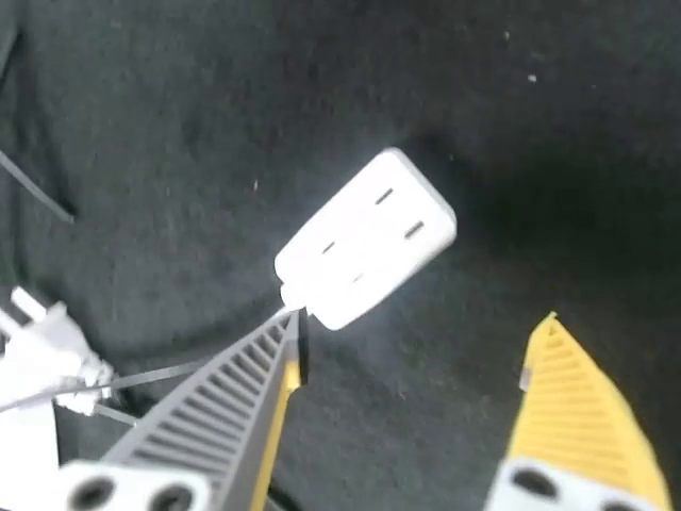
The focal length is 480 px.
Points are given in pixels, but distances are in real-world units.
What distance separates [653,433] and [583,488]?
9.7 cm

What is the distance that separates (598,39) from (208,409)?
135mm

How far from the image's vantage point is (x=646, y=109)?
13.1cm

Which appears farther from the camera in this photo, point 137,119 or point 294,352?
point 137,119

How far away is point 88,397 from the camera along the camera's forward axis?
0.618 feet

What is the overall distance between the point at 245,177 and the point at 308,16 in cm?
5.5

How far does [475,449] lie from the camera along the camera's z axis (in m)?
0.16

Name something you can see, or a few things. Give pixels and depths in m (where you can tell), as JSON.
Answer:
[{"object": "white outlet socket", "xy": [367, 240], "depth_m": 0.142}, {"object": "thin wire", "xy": [150, 375]}, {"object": "loose plug", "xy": [42, 339], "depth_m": 0.178}]

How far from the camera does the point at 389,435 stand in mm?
168

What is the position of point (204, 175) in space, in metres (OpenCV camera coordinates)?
(-0.044, -0.027, 0.170)

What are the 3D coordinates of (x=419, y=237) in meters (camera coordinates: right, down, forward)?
(0.026, -0.004, 0.138)

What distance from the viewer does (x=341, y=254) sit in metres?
0.15

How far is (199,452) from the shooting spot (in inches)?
3.29

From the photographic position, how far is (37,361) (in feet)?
0.61

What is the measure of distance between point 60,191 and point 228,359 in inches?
4.97

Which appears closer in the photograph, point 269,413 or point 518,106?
point 269,413

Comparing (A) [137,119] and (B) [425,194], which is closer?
(B) [425,194]

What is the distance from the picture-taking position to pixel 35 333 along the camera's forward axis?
0.18m
